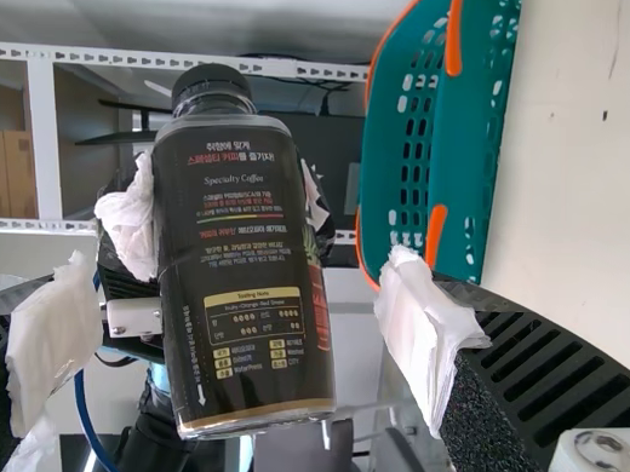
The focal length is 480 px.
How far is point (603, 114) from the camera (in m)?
0.339
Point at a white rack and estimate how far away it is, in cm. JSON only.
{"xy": [40, 57], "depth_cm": 98.1}
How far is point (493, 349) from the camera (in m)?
0.084
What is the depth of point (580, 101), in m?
0.360
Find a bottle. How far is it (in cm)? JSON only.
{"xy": [241, 285], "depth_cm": 17.0}
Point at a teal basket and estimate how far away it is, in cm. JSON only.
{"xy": [422, 144], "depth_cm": 70.0}
